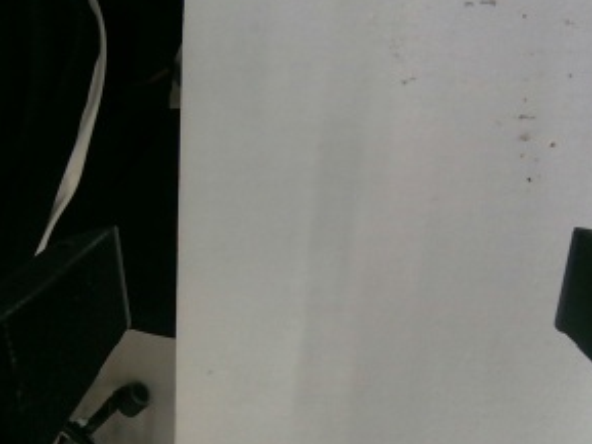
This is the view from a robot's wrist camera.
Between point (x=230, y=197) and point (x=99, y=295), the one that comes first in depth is point (x=99, y=295).
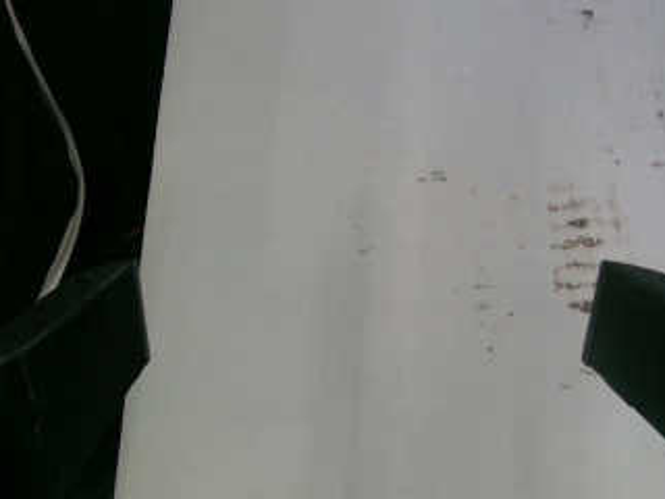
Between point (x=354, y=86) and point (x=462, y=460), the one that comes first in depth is point (x=462, y=460).
